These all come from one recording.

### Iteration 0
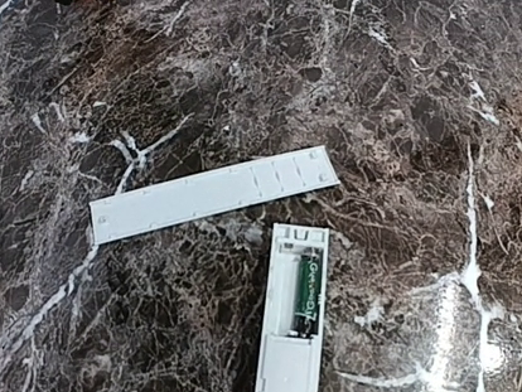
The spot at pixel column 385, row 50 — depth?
0.325 metres


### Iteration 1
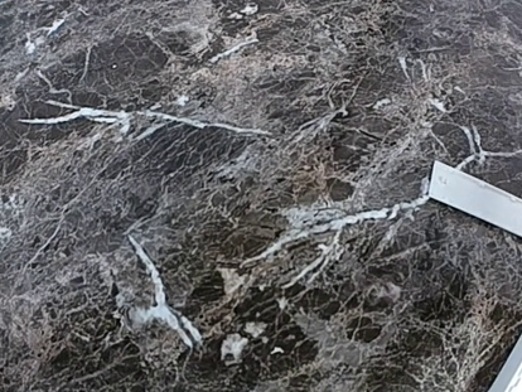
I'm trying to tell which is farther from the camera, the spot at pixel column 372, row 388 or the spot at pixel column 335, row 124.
the spot at pixel column 335, row 124

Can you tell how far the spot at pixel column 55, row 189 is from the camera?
0.242 metres

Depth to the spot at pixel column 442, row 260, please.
0.241 metres


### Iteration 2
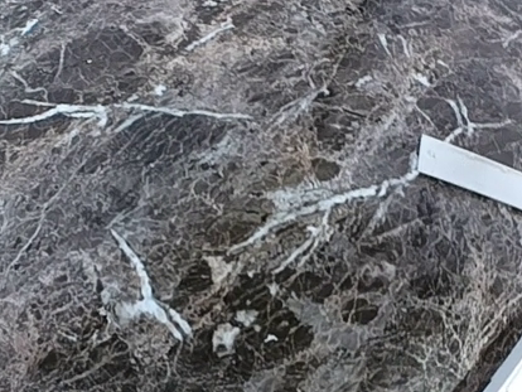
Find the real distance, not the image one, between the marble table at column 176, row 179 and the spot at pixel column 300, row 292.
0.093 metres

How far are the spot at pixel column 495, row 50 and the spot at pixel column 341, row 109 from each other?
0.171 metres


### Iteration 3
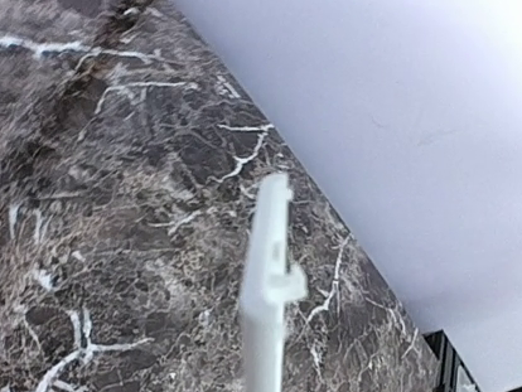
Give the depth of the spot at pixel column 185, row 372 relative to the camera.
0.260 metres

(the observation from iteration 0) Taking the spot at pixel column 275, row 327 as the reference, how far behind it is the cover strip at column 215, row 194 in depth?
0.053 metres

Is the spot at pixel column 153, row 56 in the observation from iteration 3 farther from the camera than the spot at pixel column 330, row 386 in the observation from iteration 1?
yes

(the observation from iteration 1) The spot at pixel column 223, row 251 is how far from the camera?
0.233 metres

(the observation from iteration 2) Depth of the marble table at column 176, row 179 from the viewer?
0.240 metres

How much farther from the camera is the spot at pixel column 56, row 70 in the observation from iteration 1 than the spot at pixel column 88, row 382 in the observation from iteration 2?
0.101 metres

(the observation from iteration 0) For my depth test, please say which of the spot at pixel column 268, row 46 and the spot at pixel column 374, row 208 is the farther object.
the spot at pixel column 268, row 46

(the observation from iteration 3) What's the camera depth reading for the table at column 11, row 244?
0.221 metres

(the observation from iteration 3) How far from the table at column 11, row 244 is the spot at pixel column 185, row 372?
0.135 metres

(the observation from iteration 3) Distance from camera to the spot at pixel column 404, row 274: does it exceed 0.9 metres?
no

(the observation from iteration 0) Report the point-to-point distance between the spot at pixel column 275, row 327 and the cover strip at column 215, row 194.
0.089 metres

